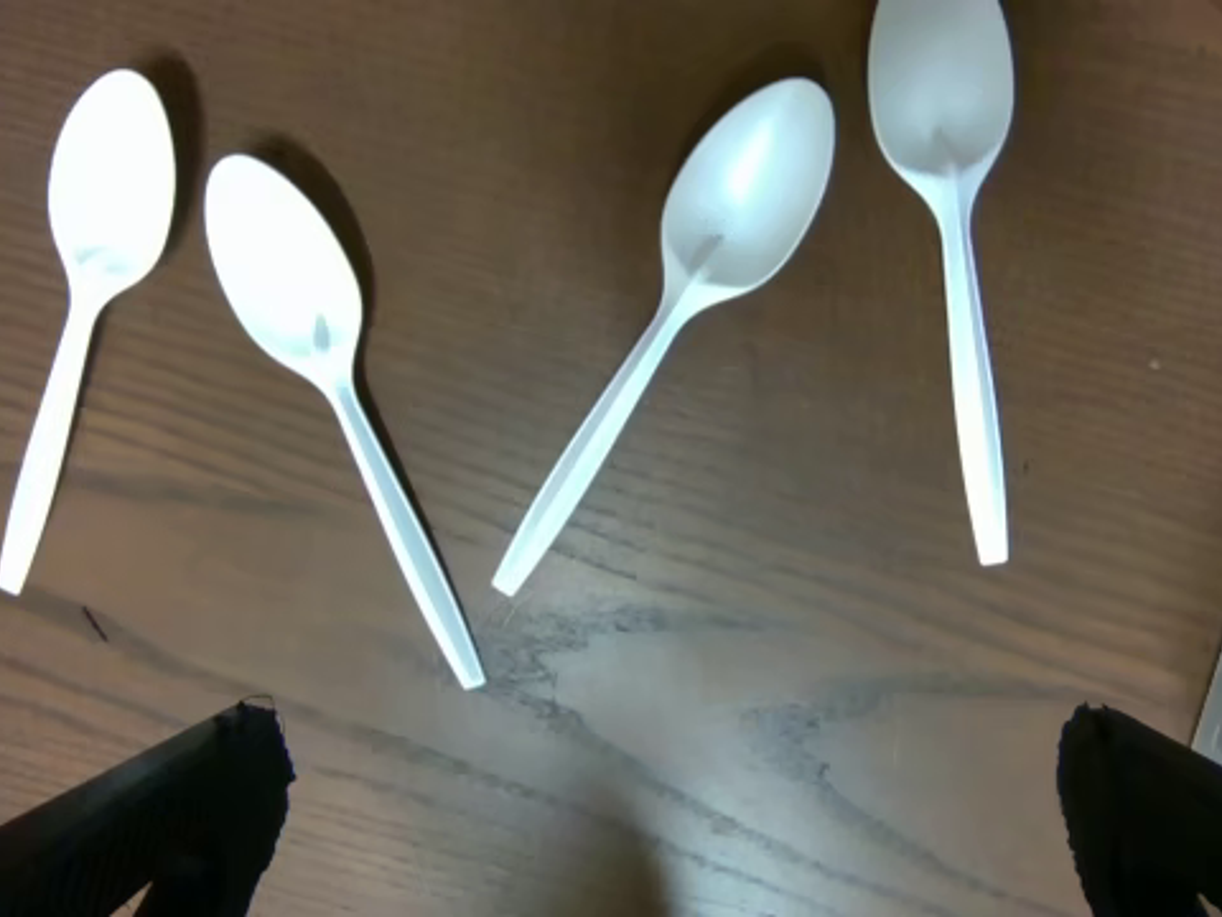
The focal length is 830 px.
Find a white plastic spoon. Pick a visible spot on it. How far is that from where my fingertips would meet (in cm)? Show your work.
Where the fingertips would meet: pixel (653, 752), depth ≈ 9.5 cm
White plastic spoon: pixel (749, 187), depth ≈ 22.0 cm
Ahead = object depth - fingertip depth = 22.0 - 9.5 = 12.5 cm
Right of the fingertips ≈ 2.4 cm
Down from the fingertips ≈ -10.6 cm
Total distance = sqrt(ahead^2 + right^2 + down^2) = sqrt(12.5^2 + 2.4^2 + (-10.6)^2) = 16.6 cm
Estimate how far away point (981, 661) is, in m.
0.25
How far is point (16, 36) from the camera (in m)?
0.24
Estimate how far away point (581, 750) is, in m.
0.26
